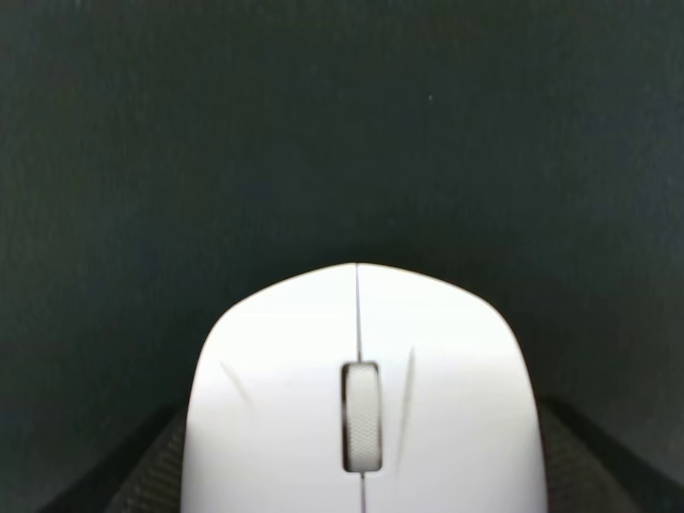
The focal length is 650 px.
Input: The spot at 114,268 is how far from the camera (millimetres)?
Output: 109 mm
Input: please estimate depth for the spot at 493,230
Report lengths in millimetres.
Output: 113 mm
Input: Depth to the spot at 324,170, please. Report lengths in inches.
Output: 4.3 in
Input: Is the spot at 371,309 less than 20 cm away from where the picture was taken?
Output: yes
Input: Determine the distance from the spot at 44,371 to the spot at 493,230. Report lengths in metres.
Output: 0.081 m
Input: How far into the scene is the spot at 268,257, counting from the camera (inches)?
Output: 4.4 in
